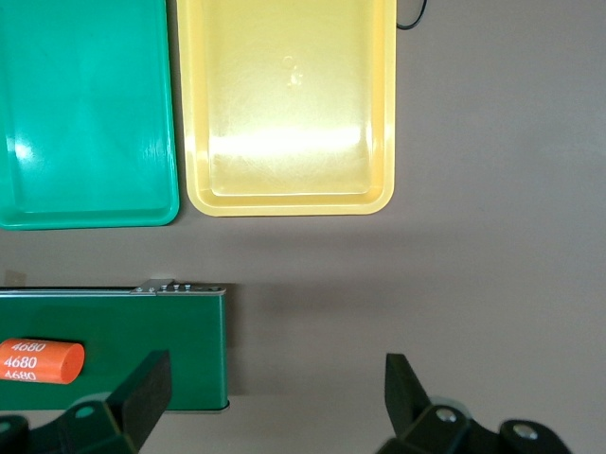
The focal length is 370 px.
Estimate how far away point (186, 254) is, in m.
0.505
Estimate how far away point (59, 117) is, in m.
0.482
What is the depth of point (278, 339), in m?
0.519
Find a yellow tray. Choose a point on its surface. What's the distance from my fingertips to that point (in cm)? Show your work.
Where the fingertips would meet: at (281, 361), depth ~ 16.4 cm
Yellow tray: at (289, 79), depth ~ 47.4 cm
Ahead = object depth - fingertip depth = 47.4 - 16.4 = 31.0 cm
Right of the fingertips ~ -1.0 cm
Down from the fingertips ~ -25.3 cm
Distance = sqrt(ahead**2 + right**2 + down**2) = sqrt(31.0**2 + (-1.0)**2 + (-25.3)**2) = 40.0 cm
